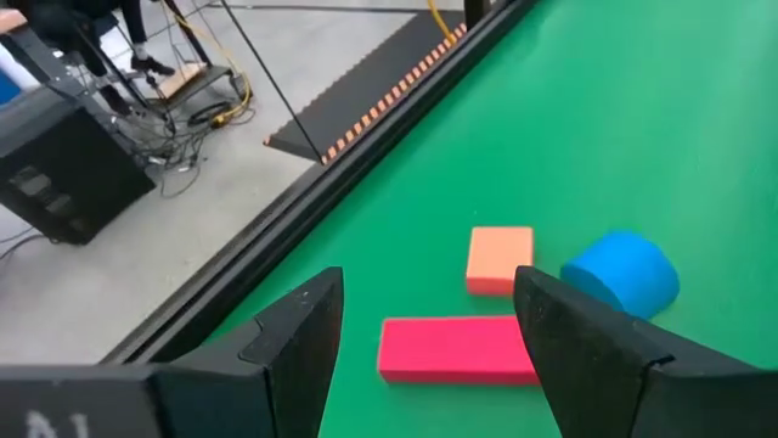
> If a cloth is pulled across the picture starting from the right edge, which gets covered first: the rounded blue block @ [623, 271] or the red block @ [435, 351]? Return JSON.
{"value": "the rounded blue block"}
> One person says the red block @ [435, 351] is left of the rounded blue block @ [623, 271] in the camera view; another says right. Which word did the correct person use: right or left? Return JSON.
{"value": "left"}
> If this photo were flipped upside down, would the red block @ [435, 351] appear above the rounded blue block @ [623, 271]? Return JSON.
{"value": "yes"}
